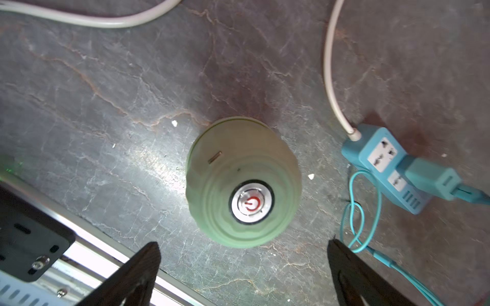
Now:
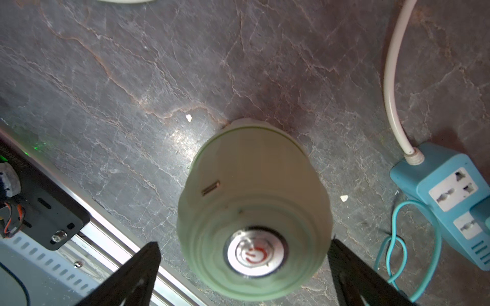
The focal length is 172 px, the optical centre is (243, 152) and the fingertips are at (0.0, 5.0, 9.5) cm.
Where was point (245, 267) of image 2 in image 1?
[245, 215]
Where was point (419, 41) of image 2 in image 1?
[343, 51]
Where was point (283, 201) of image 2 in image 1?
[266, 158]
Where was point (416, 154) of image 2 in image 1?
[355, 132]
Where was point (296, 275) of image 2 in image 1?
[282, 215]
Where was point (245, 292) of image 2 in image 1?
[247, 237]
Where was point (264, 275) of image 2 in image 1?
[259, 219]
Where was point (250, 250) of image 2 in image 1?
[248, 200]
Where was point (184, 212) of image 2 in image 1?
[195, 179]
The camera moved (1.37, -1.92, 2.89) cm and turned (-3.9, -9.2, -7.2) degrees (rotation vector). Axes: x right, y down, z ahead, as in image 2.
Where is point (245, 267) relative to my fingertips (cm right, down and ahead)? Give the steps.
In image 1: (245, 215)
Lens distortion: small
With the camera's turn undone = (245, 215) rotated by (3.9, 9.2, 7.2) degrees = (265, 204)
Disparity in y = 204 - 267 = -63 px
Pixels from centre = 204 - 152 = 52 px
Depth = (focal length * move down - pixels from centre * move ahead) / disparity = (172 * (-1.92) - 52 * 2.89) / (-63) = (-330.24 - 150.28) / (-63) = -480.52 / (-63) = 7.6 cm
Right of the camera ~ 0.1 cm
Down from the camera ~ 4.8 cm
From the fingertips = (right, down, depth) - fingertips = (0.1, 4.8, 7.6) - (0.0, 5.0, 9.5) = (0.1, -0.2, -1.9) cm
Between the fingers? maybe
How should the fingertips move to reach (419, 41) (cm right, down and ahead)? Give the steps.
In image 1: (343, 51)
Lens distortion: small, but non-square pixels can throw off triangulation
Estimated depth ~ 15.0 cm
Right of the camera ~ 15.5 cm
Down from the camera ~ -9.1 cm
From the fingertips = (right, down, depth) - fingertips = (15.5, -9.1, 15.0) - (0.0, 5.0, 9.5) = (15.5, -14.1, 5.5) cm
Between the fingers? no
